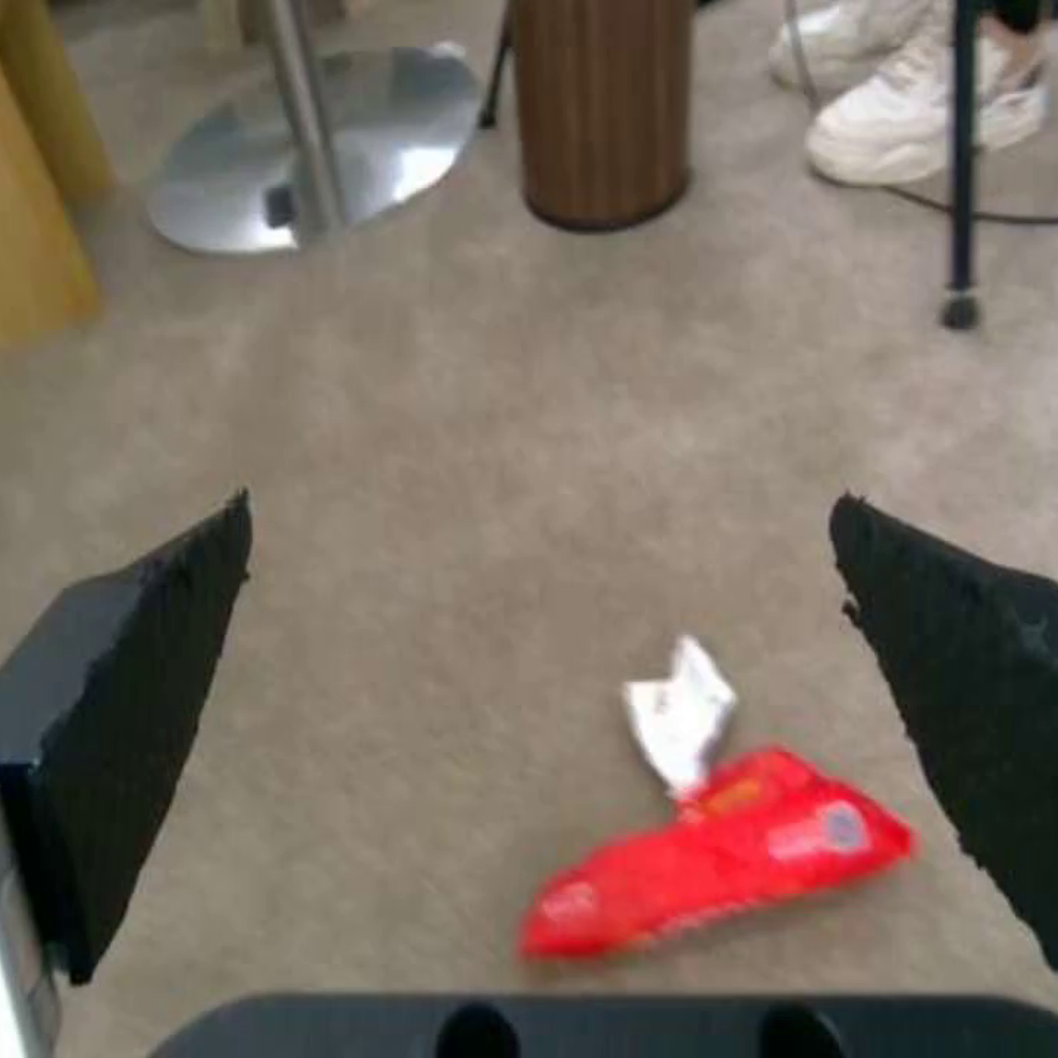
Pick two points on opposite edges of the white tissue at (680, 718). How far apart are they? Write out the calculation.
Actual span ≈ 7.6 cm
Opposite edges: (640, 745), (728, 686)
Span in pixels = sqrt((728 - 640)^2 + (745 - 686)^2) = 106 px
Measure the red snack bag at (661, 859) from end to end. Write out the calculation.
Actual span ≈ 20.9 cm
Opposite edges: (539, 896), (867, 798)
Span in pixels = sqrt((867 - 539)^2 + (896 - 798)^2) = 342 px
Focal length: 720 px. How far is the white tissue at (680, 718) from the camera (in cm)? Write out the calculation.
Distance = focal length * actual span / span in pixels = 720 * 7.6 / 106 = 51.6 cm
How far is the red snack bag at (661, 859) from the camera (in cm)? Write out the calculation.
Distance = focal length * actual span / span in pixels = 720 * 20.9 / 342 = 44.0 cm
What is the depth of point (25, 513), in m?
0.772
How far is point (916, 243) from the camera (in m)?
0.788
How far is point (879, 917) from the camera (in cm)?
43.4
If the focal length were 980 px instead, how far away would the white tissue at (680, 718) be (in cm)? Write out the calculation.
Distance = focal length * actual span / span in pixels = 980 * 7.6 / 106 = 70.3 cm
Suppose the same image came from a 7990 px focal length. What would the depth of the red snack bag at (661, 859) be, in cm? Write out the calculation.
Distance = focal length * actual span / span in pixels = 7990 * 20.9 / 342 = 488.3 cm
